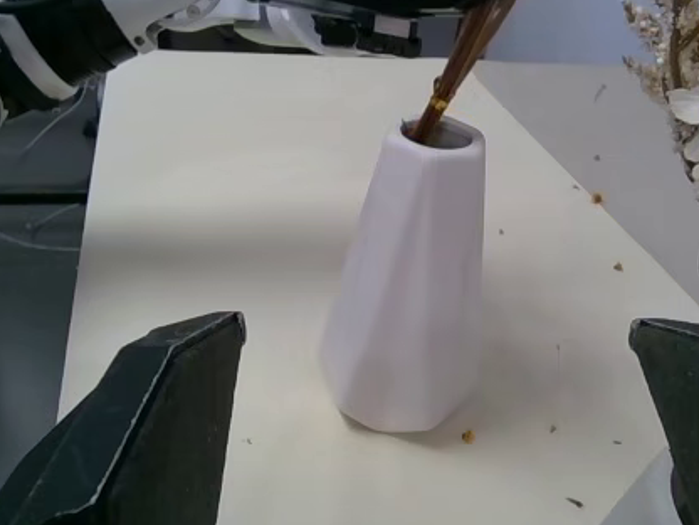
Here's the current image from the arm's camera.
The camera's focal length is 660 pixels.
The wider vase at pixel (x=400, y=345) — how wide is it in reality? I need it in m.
I'd say 0.062 metres.
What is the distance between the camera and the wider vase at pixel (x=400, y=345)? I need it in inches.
It's about 11.7 inches away.
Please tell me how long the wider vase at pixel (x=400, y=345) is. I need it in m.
Best guess, 0.143 metres.
